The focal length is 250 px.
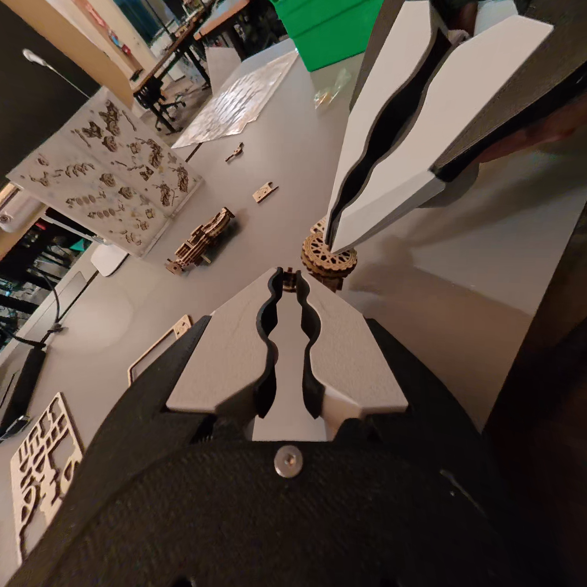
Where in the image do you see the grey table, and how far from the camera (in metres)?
(286, 165), 0.313 metres

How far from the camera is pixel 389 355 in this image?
0.259 ft

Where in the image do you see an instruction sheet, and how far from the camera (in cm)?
(105, 178), 35.1 cm

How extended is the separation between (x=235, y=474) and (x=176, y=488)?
11 millimetres

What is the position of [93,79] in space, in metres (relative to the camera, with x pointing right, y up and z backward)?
(-0.280, 0.300, -0.345)

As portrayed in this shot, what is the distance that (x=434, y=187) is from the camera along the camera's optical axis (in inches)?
3.81

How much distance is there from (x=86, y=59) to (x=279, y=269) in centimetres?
47.2

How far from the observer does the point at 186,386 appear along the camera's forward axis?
0.227ft

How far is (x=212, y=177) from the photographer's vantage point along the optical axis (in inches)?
16.11

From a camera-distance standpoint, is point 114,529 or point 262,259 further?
point 262,259

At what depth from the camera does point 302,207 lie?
0.258 meters

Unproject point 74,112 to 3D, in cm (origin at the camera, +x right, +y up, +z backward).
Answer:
(-29.5, 24.4, -33.2)

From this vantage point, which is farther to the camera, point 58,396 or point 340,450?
point 58,396

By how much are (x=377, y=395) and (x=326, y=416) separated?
0.018 metres

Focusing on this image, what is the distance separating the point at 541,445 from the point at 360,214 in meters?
0.128

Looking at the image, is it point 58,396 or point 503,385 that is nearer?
point 503,385

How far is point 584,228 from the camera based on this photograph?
26.33 inches

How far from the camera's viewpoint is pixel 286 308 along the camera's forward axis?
0.206 m

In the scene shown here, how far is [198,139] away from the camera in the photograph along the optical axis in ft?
1.770

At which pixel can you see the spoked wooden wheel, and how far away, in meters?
[327,257], 0.142 meters
